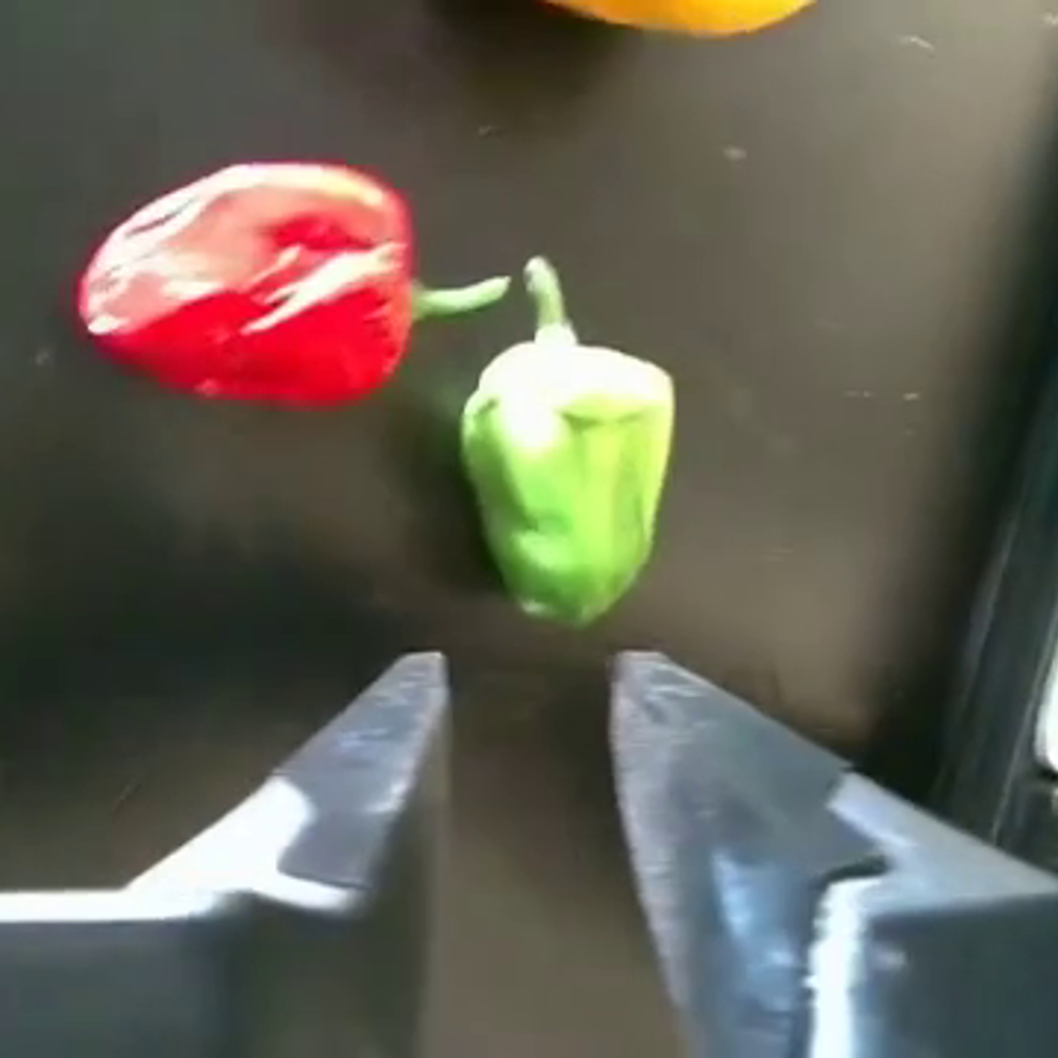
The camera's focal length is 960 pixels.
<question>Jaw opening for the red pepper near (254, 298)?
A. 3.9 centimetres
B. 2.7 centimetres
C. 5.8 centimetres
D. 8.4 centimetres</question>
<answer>B.</answer>
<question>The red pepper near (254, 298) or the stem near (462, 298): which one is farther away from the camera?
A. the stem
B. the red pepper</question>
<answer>A.</answer>
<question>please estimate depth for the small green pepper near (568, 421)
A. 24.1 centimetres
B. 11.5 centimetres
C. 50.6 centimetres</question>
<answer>B.</answer>
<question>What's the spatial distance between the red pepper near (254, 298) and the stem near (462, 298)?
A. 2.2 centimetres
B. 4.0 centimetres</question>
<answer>B.</answer>
